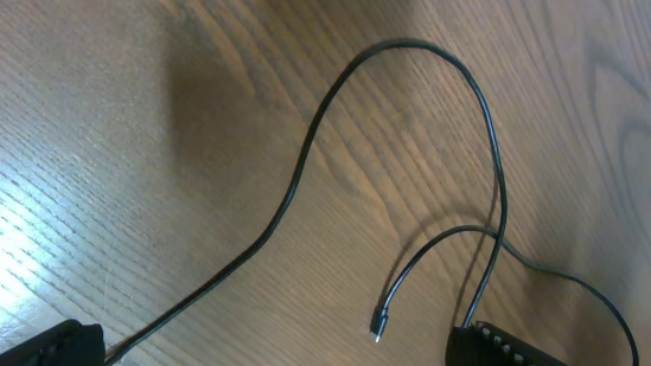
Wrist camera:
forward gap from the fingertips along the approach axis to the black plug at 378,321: 17.2cm
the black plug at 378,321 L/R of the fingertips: right
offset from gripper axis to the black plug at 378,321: 8.4cm to the right / 15.0cm down
